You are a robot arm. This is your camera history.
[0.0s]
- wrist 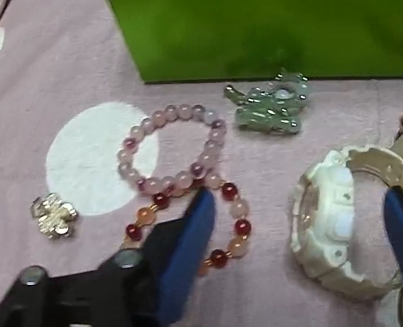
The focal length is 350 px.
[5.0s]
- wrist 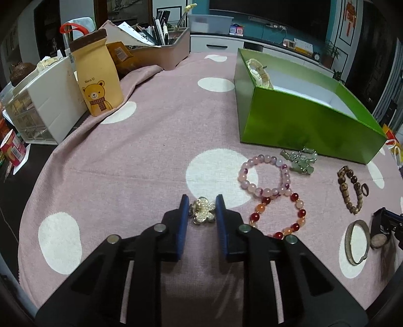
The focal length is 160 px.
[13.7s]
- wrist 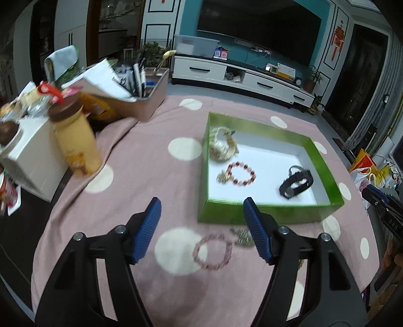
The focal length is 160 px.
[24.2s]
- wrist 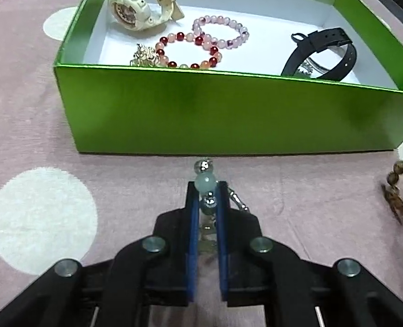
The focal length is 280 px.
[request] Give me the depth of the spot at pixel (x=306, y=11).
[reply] 30.1 centimetres
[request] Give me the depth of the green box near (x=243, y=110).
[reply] 15.1 centimetres
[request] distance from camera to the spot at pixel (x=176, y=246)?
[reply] 8.6 centimetres
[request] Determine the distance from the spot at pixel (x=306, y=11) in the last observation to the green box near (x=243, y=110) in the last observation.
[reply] 24.5 centimetres
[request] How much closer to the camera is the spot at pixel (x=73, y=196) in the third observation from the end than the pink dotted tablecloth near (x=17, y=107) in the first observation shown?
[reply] 9.7 centimetres
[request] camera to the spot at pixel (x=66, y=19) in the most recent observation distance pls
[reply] 24.4 centimetres
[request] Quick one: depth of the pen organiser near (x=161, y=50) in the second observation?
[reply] 28.2 centimetres
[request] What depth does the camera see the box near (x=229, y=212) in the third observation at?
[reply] 18.8 centimetres
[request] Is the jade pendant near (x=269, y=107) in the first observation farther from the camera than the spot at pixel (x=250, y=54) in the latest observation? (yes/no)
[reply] no
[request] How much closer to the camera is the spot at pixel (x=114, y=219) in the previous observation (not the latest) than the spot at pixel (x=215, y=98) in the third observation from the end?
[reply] 4.4 centimetres
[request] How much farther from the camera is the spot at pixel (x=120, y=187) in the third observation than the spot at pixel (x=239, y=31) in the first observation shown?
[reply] 7.7 centimetres
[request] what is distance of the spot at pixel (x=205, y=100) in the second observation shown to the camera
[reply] 23.4 centimetres
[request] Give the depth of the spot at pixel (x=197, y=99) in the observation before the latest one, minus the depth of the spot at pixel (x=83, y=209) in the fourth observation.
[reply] 33.4 centimetres
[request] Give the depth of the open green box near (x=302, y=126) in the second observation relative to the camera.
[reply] 14.2 centimetres
